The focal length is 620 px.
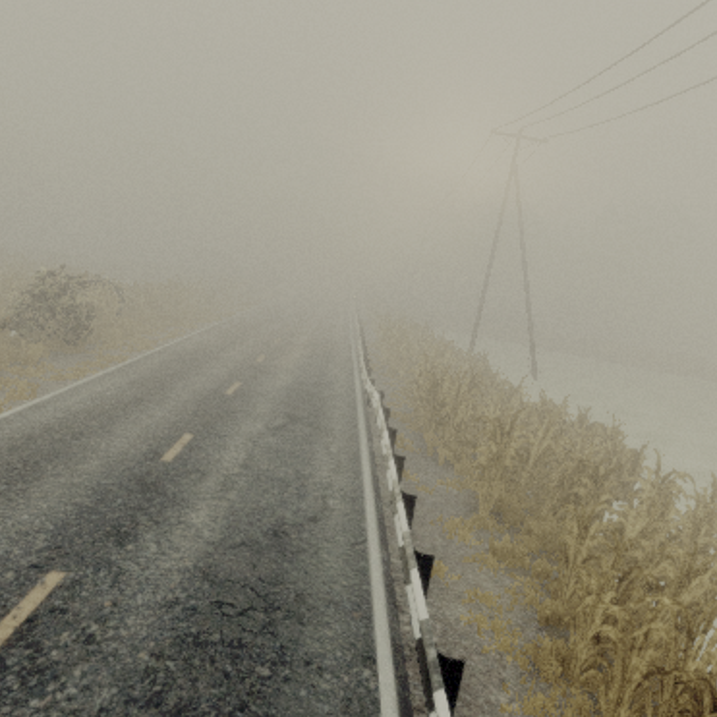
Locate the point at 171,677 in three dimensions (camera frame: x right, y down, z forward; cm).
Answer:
(-168, 286, 528)

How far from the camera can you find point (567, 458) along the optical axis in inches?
542

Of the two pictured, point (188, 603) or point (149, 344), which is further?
point (149, 344)

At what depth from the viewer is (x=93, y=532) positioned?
7.69 meters

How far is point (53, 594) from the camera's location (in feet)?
20.4

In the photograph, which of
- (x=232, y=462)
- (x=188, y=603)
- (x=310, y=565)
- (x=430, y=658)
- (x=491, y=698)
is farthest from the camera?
(x=232, y=462)

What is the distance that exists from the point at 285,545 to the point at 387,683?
2850 millimetres

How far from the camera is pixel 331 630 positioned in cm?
649

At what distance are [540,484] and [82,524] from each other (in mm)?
9063

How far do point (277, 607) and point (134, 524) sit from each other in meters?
2.55

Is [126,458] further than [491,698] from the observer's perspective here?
Yes

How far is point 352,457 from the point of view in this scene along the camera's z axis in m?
13.1

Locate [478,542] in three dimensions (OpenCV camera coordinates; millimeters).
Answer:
(1961, 3057, 9900)

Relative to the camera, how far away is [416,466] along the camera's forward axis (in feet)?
45.0

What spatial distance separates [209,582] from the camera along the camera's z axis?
6970 millimetres

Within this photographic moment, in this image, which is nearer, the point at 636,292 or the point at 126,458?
the point at 126,458

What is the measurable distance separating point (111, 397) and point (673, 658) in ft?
41.9

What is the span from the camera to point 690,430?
28764 mm

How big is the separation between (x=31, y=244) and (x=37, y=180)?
1023 centimetres

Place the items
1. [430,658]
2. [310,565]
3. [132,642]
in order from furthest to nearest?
[310,565] → [132,642] → [430,658]

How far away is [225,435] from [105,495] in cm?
402
